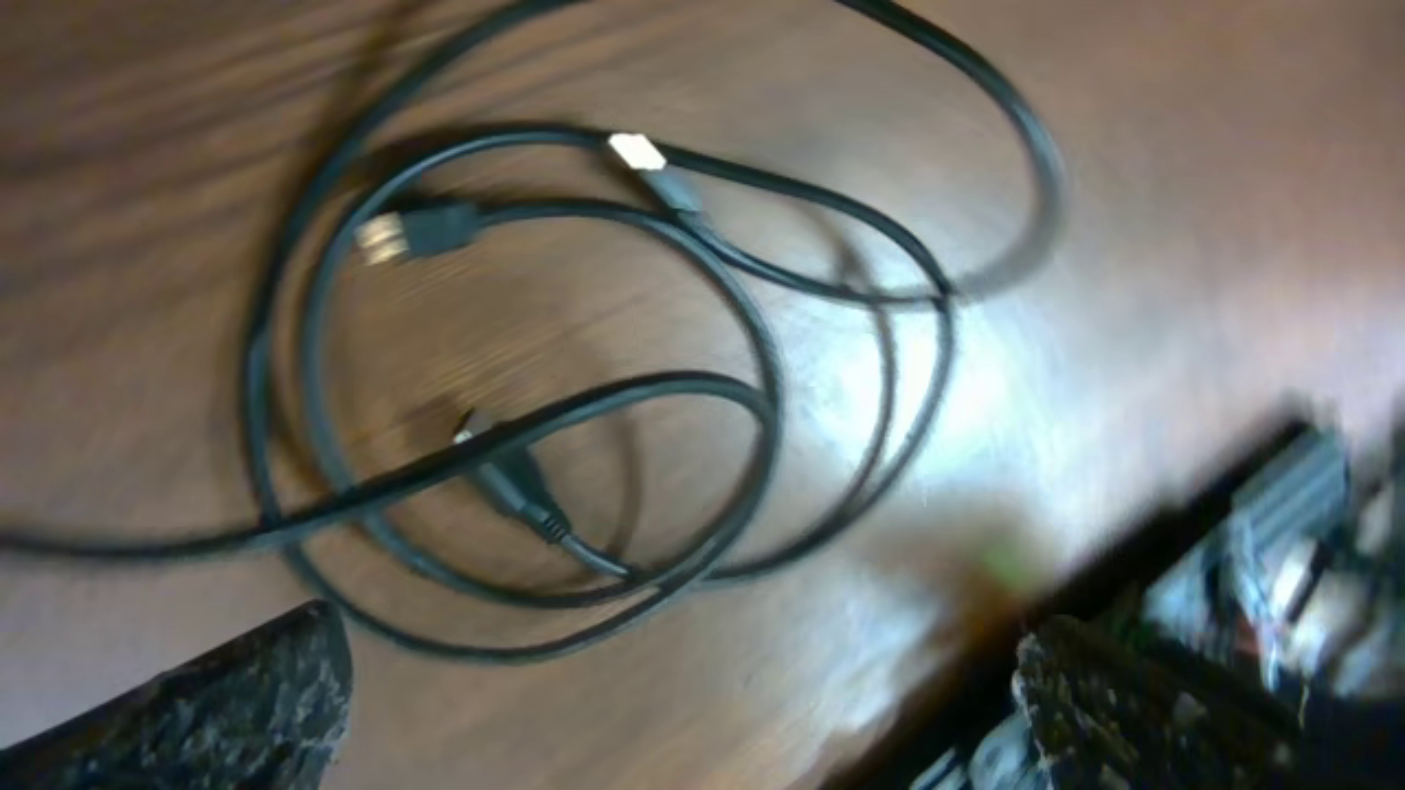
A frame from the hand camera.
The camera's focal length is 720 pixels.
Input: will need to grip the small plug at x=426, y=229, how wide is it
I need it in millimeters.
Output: 16 mm
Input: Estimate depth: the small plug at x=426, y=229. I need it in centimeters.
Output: 19.7 cm
